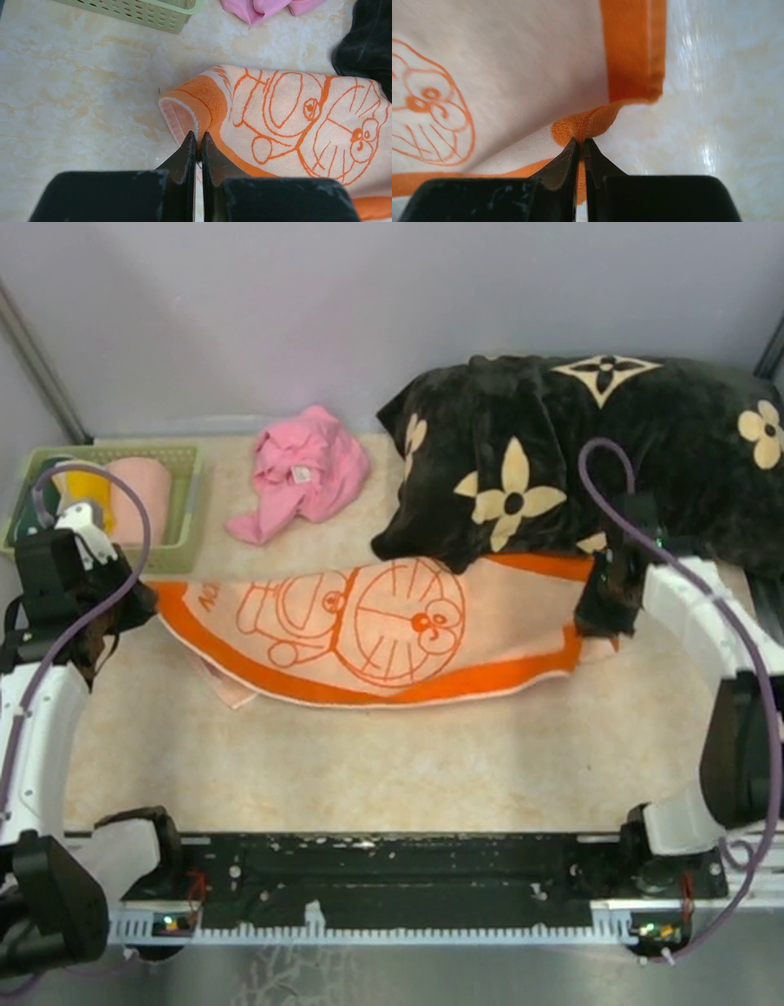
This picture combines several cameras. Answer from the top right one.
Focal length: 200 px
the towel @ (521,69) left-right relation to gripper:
Left.
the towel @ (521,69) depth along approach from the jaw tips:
0.089 m.
